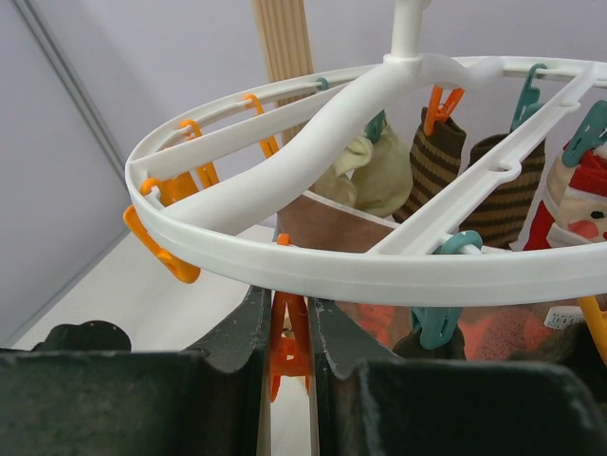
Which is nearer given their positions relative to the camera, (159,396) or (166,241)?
(159,396)

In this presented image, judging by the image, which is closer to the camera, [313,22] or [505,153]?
[505,153]

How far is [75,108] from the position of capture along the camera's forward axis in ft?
2.849

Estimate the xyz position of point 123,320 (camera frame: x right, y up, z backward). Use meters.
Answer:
(-0.329, -0.210, -0.700)

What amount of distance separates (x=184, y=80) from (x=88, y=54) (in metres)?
0.231

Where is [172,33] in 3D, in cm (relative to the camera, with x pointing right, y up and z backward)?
(-20.8, 27.2, -62.5)

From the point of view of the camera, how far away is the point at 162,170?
198mm

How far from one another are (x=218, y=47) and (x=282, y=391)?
20.78 inches

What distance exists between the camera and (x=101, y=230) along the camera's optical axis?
0.969 meters

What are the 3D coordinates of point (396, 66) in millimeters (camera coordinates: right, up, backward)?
(50, 73, -208)

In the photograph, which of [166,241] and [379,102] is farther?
[379,102]

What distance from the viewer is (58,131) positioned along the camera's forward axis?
0.846 meters

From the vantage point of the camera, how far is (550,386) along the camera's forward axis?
1.46 inches

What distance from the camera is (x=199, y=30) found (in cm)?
59.9

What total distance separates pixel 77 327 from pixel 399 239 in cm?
33.4

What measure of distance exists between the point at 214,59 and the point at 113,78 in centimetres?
28.3

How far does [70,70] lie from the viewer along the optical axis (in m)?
0.817

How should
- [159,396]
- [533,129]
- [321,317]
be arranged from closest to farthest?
[159,396] < [321,317] < [533,129]

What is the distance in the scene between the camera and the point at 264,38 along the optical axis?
1.124 ft

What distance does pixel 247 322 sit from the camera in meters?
0.099

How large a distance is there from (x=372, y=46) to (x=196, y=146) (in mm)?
363

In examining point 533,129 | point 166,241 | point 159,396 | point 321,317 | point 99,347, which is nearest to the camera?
point 159,396

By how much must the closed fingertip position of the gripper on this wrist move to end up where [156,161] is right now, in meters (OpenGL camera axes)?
(-0.070, 0.043, -0.048)

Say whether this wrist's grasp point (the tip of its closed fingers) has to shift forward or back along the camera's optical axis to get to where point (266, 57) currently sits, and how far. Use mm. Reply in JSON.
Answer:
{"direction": "forward", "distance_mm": 205}

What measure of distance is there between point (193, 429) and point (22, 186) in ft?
3.122

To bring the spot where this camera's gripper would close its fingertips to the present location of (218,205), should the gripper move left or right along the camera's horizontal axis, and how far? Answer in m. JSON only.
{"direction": "left", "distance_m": 0.029}

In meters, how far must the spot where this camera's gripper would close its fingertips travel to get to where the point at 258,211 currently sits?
0.026
